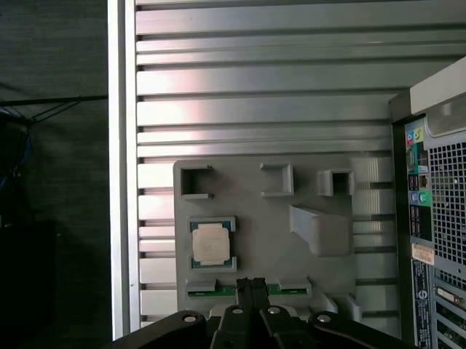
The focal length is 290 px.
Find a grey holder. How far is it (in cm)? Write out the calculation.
Location: (328, 235)
Opposite edges: (314, 254), (323, 214)
Span in the image = √((323 - 314)² + (254 - 214)²) = 41 px
Physical span ≈ 3.1 cm
Distance from the camera = focal length × physical span / span in the image = 290 × 3.1 / 41 = 21.9 cm
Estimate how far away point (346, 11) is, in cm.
36.6
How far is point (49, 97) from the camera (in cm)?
126.2
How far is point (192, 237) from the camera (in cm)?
34.1
